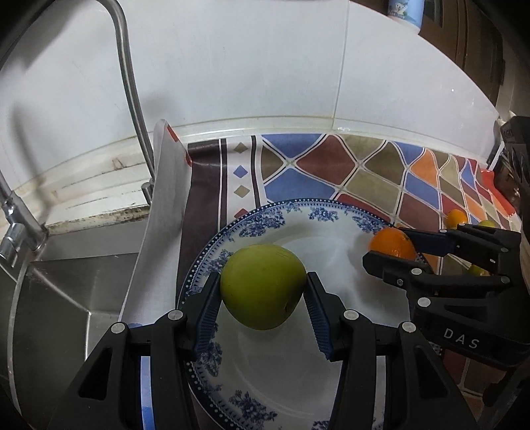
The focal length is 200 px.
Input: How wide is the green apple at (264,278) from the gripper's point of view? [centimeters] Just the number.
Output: 4.3
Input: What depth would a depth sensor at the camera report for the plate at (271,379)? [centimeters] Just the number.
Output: 10.1
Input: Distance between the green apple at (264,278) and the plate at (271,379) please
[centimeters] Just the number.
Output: 7.3
